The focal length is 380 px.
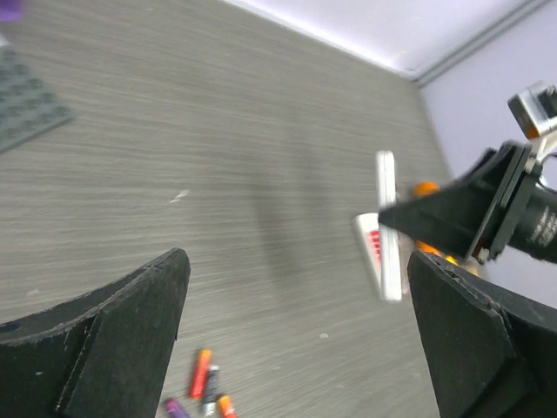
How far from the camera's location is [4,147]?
1.091 ft

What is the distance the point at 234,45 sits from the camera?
565 mm

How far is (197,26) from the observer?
533 mm

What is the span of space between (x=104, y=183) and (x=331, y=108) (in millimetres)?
409

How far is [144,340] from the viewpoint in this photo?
10.8 cm

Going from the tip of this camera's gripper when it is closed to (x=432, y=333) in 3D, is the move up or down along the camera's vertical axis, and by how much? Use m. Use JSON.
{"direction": "down", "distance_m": 0.022}

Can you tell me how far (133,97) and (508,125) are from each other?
0.769 metres

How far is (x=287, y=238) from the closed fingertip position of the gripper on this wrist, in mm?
338

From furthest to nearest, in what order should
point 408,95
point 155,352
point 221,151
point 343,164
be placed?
point 408,95 > point 343,164 > point 221,151 > point 155,352

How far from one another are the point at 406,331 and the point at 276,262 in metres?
0.251

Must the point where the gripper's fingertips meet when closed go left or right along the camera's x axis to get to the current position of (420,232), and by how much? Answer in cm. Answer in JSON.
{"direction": "right", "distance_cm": 11.0}

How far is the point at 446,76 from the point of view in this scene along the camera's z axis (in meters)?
0.913

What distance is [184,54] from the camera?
50.1 cm

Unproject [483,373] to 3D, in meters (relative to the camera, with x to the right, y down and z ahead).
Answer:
(0.049, 0.039, 0.084)

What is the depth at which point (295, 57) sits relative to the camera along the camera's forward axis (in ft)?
2.124

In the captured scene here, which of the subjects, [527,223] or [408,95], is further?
[408,95]

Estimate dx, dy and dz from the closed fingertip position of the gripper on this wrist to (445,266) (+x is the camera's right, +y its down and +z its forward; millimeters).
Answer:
(42, -1, -35)

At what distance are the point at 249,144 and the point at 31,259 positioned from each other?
0.914 feet

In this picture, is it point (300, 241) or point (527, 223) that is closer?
point (527, 223)

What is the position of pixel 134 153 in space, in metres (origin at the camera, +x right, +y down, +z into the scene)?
(-0.150, -0.058, 0.408)

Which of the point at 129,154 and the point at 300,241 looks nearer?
the point at 129,154

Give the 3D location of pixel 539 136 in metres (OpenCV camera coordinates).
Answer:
(0.211, -0.059, 0.285)

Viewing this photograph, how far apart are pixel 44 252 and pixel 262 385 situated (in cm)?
24.0

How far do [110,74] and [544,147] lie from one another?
43.6cm

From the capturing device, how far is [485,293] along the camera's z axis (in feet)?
0.299

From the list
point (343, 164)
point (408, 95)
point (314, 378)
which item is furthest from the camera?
point (408, 95)

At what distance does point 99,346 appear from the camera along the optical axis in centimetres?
8.5
